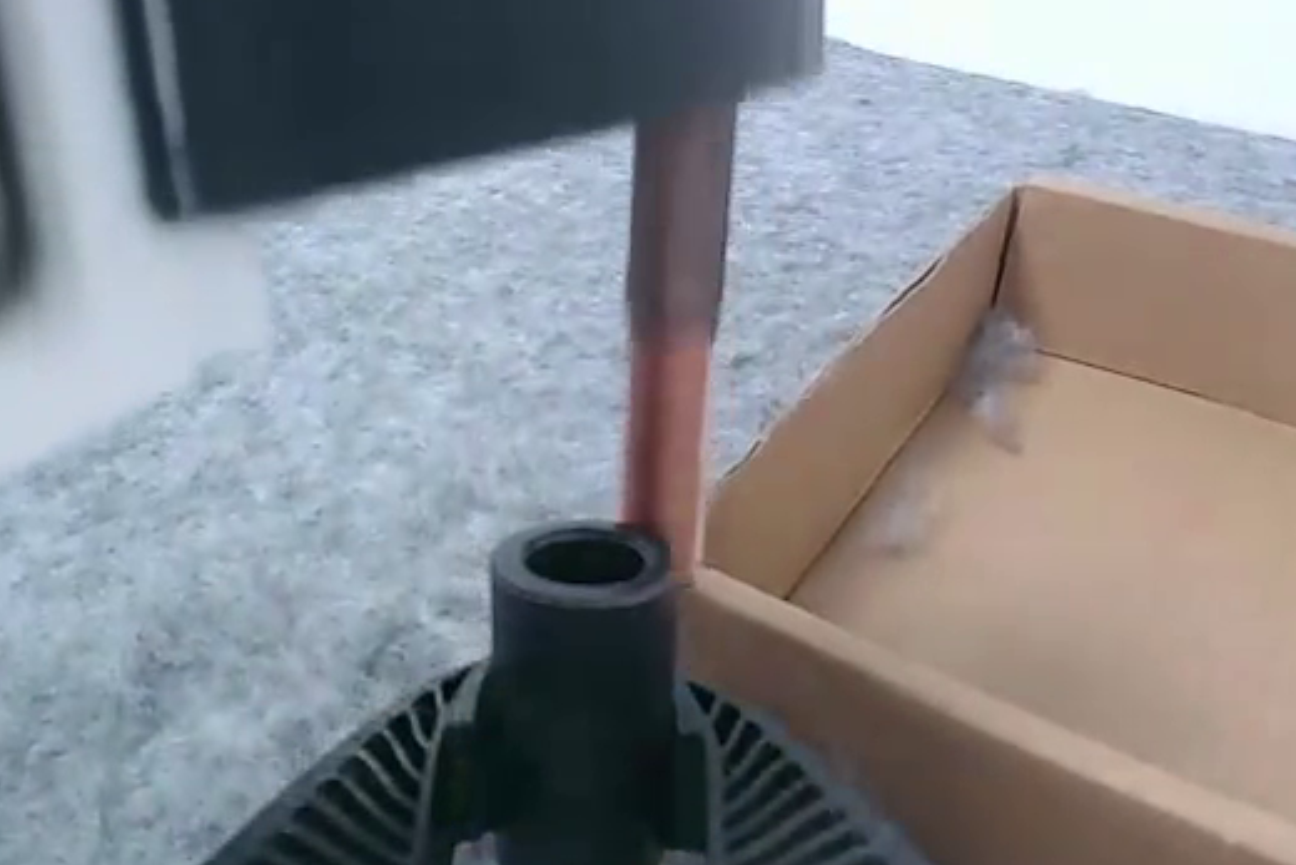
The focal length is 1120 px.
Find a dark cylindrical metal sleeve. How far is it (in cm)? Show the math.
Pixel: (576, 691)
Endpoints: (479, 711), (674, 711)
Apparent size = 674 - 479 = 195 px
Actual size ≈ 1.9 cm
Distance from the camera = focal length × actual size / apparent size = 1120 × 1.9 / 195 = 10.9 cm
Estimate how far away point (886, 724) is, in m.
0.143
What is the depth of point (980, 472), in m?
0.235
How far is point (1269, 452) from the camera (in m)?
0.239
